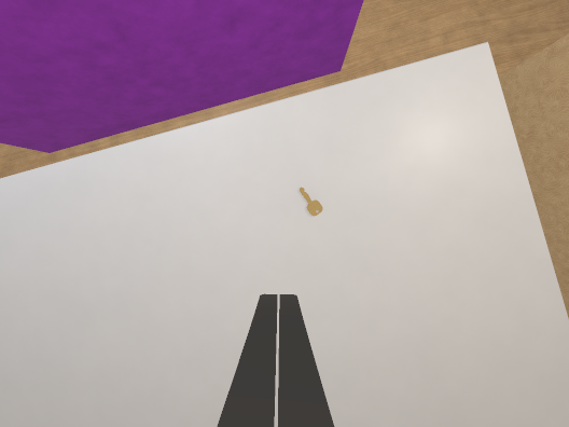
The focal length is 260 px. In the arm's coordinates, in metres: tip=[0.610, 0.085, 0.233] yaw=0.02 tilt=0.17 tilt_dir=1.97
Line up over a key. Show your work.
Key: pixel (311, 204)
Where the gripper would land: (291, 230)
Error right in the picture ≈ 0.029 m
Error up in the picture ≈ 0.037 m
Picture right, in the arm's axes = (cos(yaw), sin(yaw)) = (cos(0.02), sin(0.02)) = (1.000, 0.020)
Picture up, in the arm's axes = (-sin(yaw), cos(yaw)) = (-0.020, 1.000)
Move = error right * picture right + error up * picture up = 0.029 * (1.000, 0.020) + 0.037 * (-0.020, 1.000) = (0.028, 0.038) m
New position = tip + move = (0.610, 0.085) + (0.028, 0.038) = (0.638, 0.123) m
Distance to move = sqrt(0.028^2 + 0.038^2) = 0.047 m
Lined up before moving (within 0.02 m)? 0.047 >= 0.02, so no
